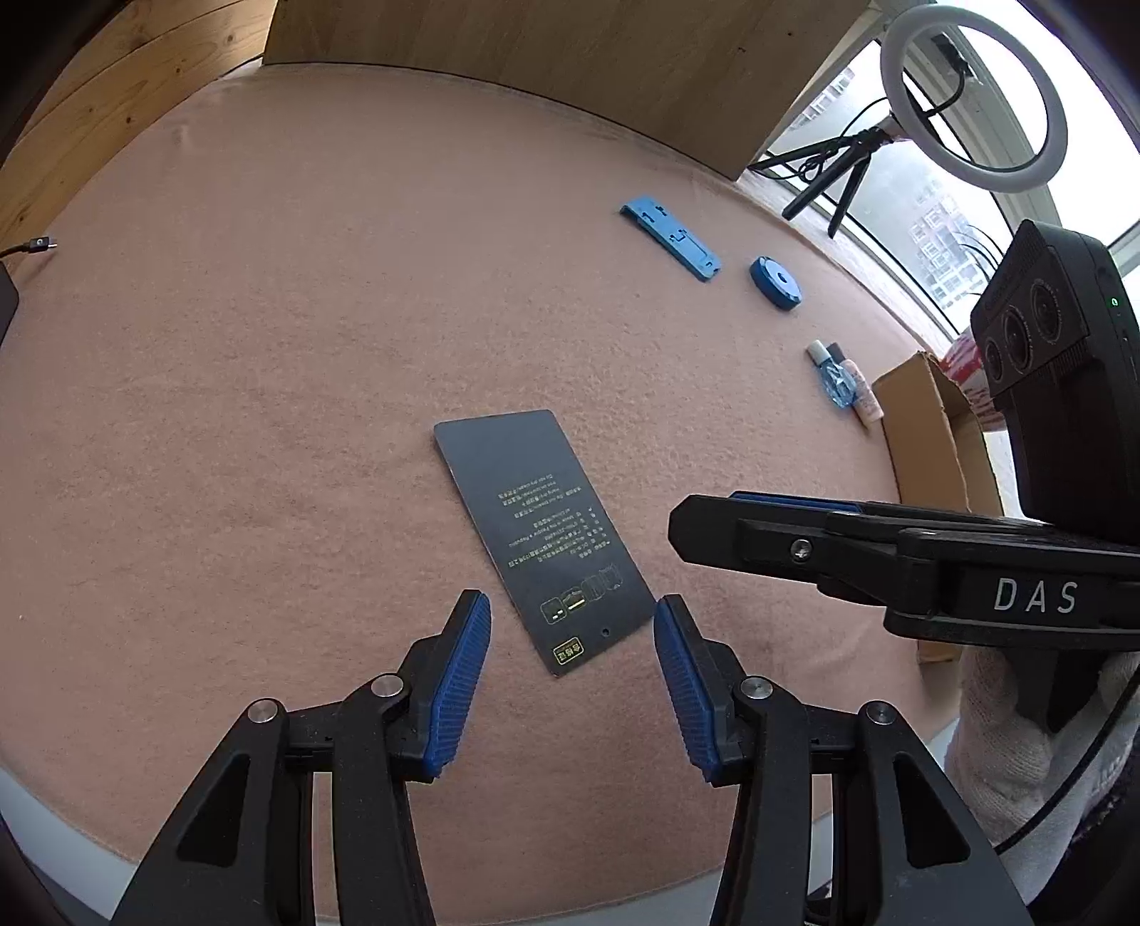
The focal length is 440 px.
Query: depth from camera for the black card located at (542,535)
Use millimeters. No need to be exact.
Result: 159
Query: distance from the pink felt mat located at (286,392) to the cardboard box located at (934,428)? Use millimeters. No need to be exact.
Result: 413
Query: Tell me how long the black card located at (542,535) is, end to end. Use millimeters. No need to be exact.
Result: 99
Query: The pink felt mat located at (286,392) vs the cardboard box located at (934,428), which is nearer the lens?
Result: pink felt mat
